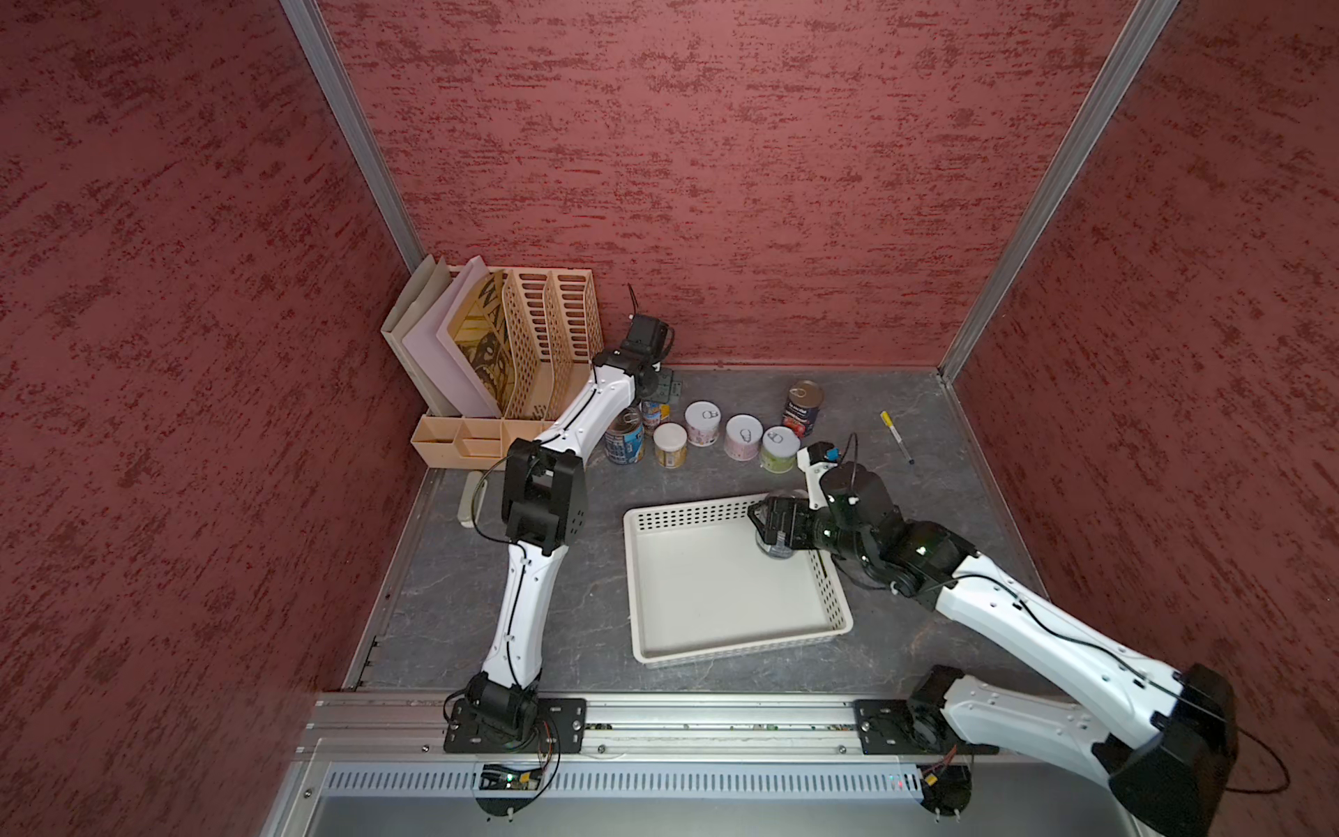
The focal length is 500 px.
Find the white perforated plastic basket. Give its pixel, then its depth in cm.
(702, 584), 90.1 cm
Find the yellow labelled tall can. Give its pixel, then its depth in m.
(657, 411), 1.041 m
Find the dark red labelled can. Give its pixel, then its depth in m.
(805, 395), 1.039 m
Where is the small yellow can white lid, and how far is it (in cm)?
(670, 439), 101.3 cm
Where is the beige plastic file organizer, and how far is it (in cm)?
(558, 314), 110.1 cm
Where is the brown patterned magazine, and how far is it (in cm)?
(479, 328), 98.4 cm
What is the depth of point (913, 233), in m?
0.991
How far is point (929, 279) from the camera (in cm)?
107.6
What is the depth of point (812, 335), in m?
1.198
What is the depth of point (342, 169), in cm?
82.4
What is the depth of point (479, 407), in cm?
99.3
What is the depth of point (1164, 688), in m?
0.415
